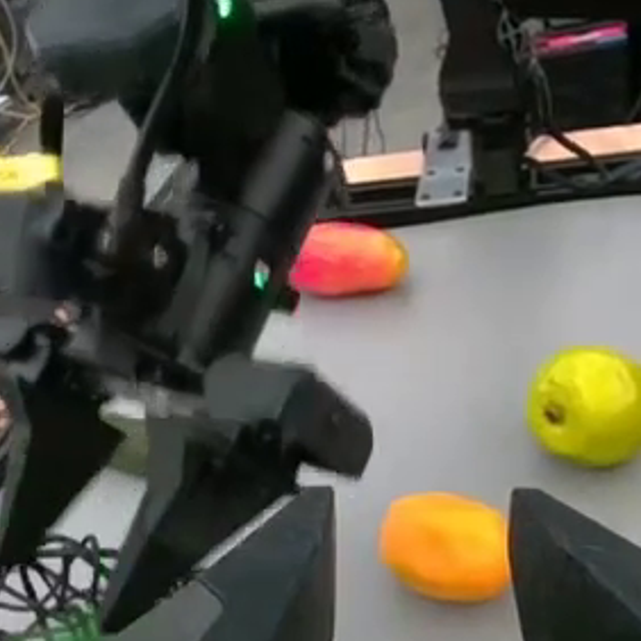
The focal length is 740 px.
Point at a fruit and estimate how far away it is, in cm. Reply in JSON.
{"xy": [594, 401], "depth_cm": 40.9}
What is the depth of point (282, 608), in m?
0.07
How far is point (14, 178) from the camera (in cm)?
23.2
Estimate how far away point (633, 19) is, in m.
1.04
